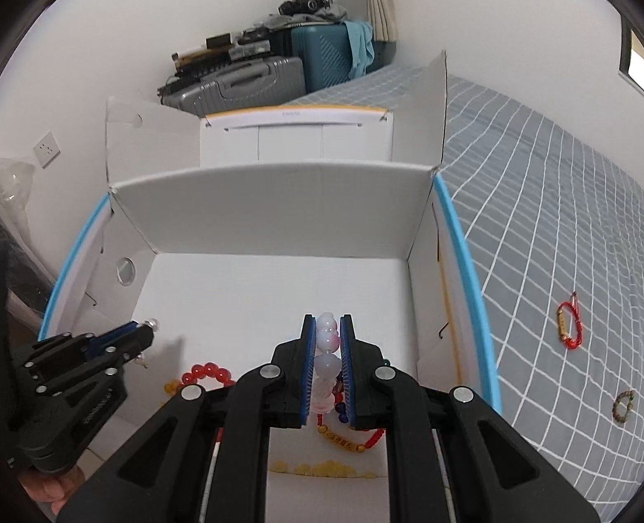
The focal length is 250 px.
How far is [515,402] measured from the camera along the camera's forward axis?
0.164 metres

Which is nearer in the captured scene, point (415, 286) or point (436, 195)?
point (436, 195)

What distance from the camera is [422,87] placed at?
0.207m

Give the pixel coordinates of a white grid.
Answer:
(549, 198)

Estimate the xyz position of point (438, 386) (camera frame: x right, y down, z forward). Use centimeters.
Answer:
(8.2, 8.9, 15.1)

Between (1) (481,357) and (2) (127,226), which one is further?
(2) (127,226)

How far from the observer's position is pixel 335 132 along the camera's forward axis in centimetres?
38.1

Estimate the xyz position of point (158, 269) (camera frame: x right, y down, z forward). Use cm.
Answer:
(-21.4, 1.0, 28.2)

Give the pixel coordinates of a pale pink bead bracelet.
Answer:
(327, 356)

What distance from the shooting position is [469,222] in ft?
1.042

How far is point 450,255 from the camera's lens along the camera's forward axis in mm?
149

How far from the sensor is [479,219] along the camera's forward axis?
32.2cm

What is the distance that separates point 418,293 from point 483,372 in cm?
13.2

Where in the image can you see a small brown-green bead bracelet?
(623,407)

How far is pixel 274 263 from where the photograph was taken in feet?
0.913

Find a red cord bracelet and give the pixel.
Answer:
(567, 327)

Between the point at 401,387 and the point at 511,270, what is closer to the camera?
the point at 401,387

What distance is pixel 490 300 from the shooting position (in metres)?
0.236

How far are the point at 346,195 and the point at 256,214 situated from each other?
0.287 feet

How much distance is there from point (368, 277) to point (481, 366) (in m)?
0.169

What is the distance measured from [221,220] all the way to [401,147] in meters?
0.251
